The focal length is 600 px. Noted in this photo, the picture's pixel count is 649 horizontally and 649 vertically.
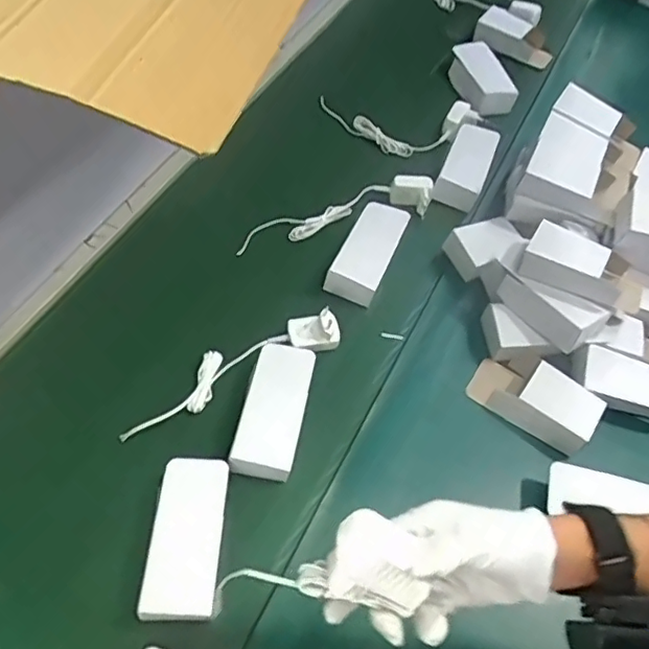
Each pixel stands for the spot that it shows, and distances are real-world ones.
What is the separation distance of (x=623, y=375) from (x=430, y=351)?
0.792ft

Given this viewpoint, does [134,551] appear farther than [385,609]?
Yes

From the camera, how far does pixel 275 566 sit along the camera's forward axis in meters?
0.602

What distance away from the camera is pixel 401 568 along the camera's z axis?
34.6 cm

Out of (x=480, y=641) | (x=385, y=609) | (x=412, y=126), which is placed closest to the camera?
(x=385, y=609)

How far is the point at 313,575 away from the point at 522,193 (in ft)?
1.980

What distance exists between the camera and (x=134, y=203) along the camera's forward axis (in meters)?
0.841

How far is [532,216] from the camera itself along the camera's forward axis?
0.832m

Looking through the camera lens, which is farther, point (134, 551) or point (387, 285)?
point (387, 285)

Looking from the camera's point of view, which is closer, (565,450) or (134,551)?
(134,551)

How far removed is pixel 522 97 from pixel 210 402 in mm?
735

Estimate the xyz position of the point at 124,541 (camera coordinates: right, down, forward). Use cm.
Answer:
(-19.7, 21.5, 60.1)

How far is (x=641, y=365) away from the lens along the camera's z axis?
0.733 m

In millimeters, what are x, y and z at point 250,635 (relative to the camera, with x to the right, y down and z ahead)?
(-72, 301, 584)

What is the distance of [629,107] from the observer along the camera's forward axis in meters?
1.404

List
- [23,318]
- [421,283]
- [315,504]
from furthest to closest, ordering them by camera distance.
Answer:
[421,283] → [23,318] → [315,504]

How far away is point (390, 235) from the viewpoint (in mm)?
835

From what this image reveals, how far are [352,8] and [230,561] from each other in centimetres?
108.0

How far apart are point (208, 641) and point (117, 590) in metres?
0.099

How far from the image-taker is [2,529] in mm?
726

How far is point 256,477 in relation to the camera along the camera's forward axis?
630mm

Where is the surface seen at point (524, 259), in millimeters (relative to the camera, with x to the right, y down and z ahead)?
(235, -76, 705)

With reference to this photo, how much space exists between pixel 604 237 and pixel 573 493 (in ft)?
1.186
